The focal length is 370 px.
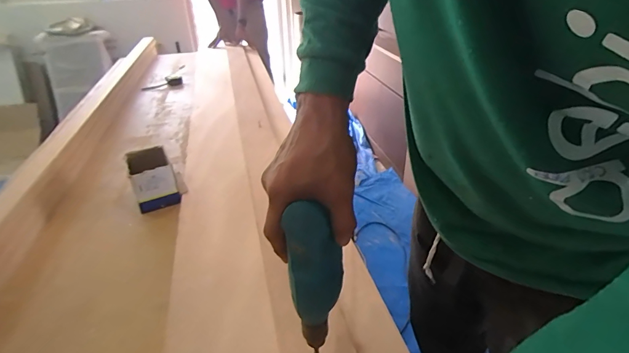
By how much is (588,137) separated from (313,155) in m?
0.208

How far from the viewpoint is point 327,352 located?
509mm

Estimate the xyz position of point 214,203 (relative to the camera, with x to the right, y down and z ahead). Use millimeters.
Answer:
(-233, 64, 851)

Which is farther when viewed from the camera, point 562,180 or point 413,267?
point 413,267

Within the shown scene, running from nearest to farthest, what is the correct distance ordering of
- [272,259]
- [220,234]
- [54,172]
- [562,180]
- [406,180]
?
[562,180], [272,259], [220,234], [54,172], [406,180]

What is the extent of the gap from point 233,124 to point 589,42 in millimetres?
1176

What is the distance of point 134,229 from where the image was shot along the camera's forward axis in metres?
0.819

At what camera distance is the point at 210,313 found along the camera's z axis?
0.608m

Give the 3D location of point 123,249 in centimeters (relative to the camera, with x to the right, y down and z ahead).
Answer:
(-39.9, 15.4, 76.3)

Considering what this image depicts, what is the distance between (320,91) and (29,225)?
748mm

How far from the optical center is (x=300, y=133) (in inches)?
14.09

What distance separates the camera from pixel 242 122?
1.255 metres

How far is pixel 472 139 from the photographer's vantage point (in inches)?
10.45

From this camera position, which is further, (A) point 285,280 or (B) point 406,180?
(B) point 406,180

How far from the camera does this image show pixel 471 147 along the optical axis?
0.274 meters

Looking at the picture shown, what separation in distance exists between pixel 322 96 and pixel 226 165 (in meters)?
0.720

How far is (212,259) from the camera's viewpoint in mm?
706

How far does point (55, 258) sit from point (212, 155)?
48.1 centimetres

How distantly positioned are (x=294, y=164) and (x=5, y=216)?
666 millimetres

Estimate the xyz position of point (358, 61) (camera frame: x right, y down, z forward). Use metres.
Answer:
(0.044, -0.115, 0.366)

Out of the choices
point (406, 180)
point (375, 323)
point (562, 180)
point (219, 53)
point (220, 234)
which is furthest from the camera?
point (219, 53)

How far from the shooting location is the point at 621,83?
0.514 feet

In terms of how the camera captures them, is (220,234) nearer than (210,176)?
Yes
